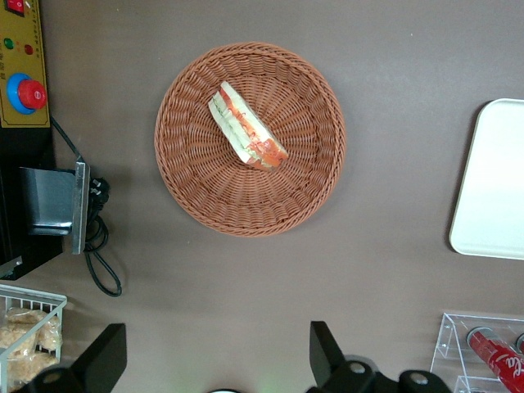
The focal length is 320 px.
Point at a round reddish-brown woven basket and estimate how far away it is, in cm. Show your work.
Location: (315, 176)
Edges: (236, 44), (263, 235)
Apparent size = sqrt((263 - 236)**2 + (235 - 44)**2) = 193 px
Real size ~ 29.1 cm
Depth = focal length * real size / apparent size = 320 * 29.1 / 193 = 48.2 cm
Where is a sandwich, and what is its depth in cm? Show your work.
Location: (246, 132)
Edges: (229, 141), (258, 117)
Apparent size = sqrt((258 - 229)**2 + (141 - 117)**2) = 38 px
Real size ~ 5.0 cm
Depth = focal length * real size / apparent size = 320 * 5.0 / 38 = 42.1 cm
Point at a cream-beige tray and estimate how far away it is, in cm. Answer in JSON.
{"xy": [494, 184], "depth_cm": 53.6}
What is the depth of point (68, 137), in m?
0.552
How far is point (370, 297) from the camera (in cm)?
59.8
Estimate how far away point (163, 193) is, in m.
0.569
